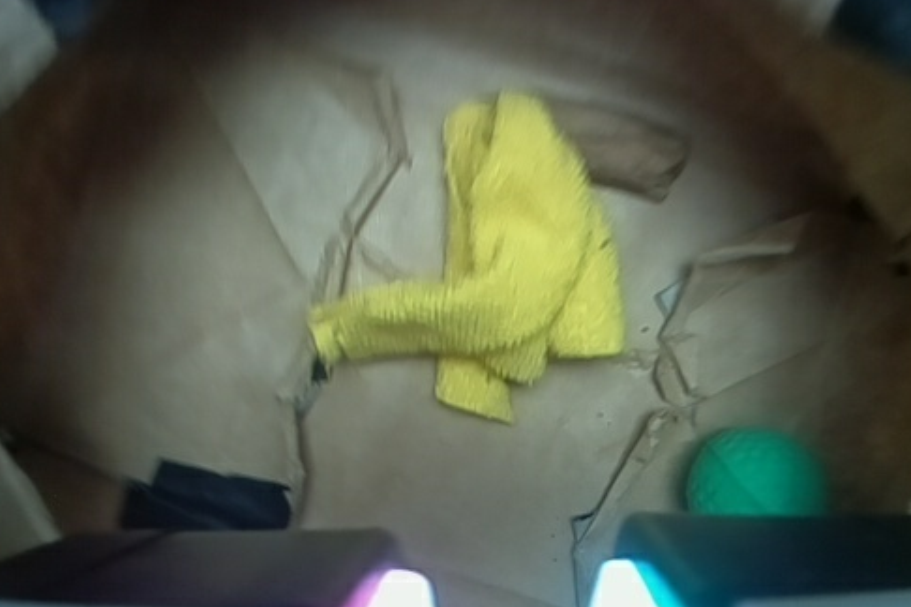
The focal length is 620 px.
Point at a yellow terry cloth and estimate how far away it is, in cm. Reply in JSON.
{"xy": [525, 295], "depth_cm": 15.3}
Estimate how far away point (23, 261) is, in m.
0.186
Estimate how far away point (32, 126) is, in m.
0.177
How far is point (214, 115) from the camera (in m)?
0.190
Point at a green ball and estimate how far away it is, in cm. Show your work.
Position in the image: (750, 473)
Endpoints: (690, 473), (823, 473)
Apparent span = 823 - 690 = 133 px
Physical span ≈ 4.1 cm
Depth = focal length · physical span / apparent span = 620 · 4.1 / 133 = 19.1 cm
